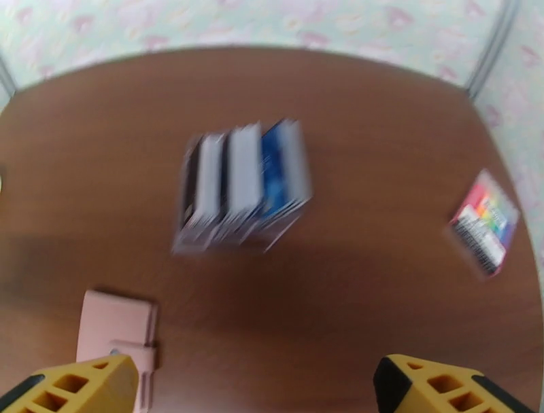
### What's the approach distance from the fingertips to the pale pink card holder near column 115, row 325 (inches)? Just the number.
4.1

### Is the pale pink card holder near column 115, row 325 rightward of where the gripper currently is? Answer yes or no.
No.

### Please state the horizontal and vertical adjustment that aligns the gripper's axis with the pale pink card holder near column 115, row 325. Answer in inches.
5.7 left, 4.1 down

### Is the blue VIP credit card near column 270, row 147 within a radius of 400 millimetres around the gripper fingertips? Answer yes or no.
Yes.

